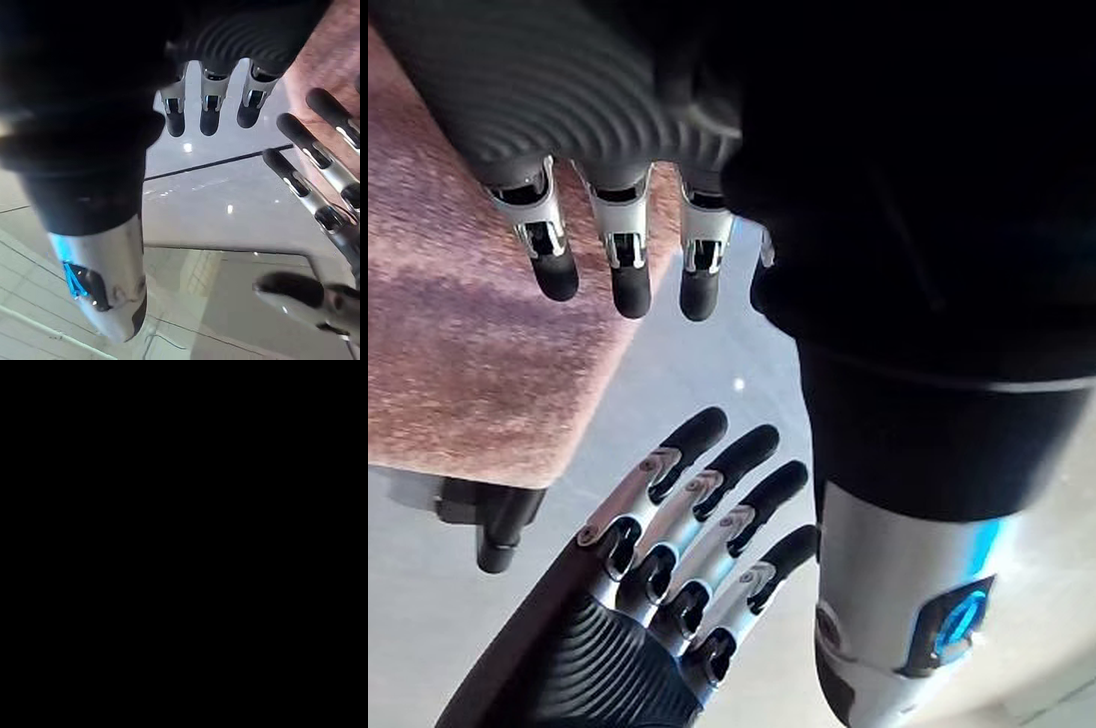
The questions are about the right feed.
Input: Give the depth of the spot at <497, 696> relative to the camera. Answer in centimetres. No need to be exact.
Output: 9
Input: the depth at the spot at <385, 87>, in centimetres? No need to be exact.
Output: 12
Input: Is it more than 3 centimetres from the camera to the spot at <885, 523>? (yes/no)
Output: Yes
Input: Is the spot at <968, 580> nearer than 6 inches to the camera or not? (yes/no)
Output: Yes
